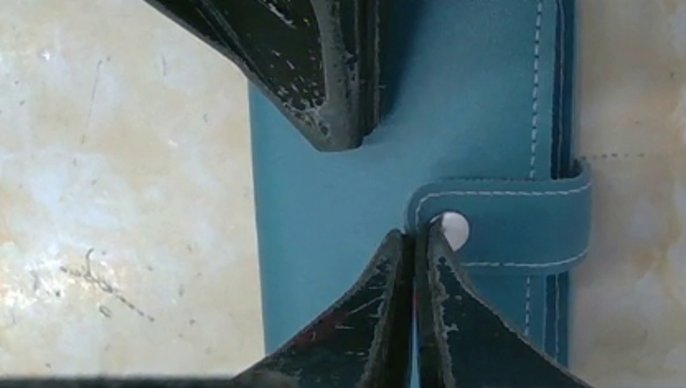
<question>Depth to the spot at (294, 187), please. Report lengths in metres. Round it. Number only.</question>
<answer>0.17</answer>
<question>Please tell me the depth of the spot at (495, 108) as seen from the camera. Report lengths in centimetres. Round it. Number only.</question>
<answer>15</answer>
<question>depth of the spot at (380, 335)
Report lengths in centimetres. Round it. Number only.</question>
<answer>9</answer>
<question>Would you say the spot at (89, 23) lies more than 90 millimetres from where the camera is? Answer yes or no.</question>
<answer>yes</answer>
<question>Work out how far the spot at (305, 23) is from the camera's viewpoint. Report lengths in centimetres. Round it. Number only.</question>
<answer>12</answer>
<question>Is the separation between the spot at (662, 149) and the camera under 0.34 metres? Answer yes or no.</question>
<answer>yes</answer>
